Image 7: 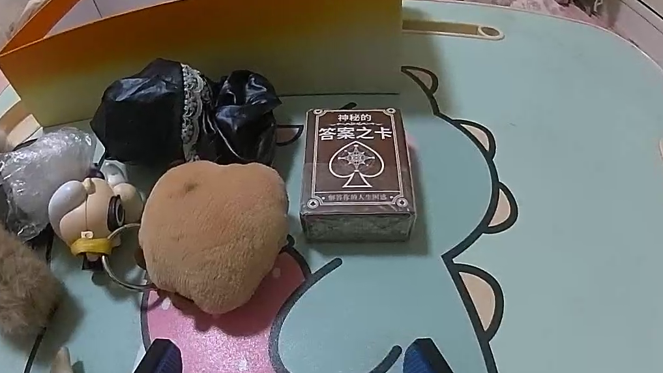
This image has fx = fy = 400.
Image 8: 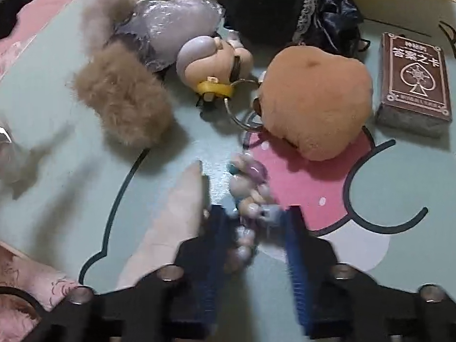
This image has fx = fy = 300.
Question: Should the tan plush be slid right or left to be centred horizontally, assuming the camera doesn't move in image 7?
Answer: right

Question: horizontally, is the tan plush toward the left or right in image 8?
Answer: right

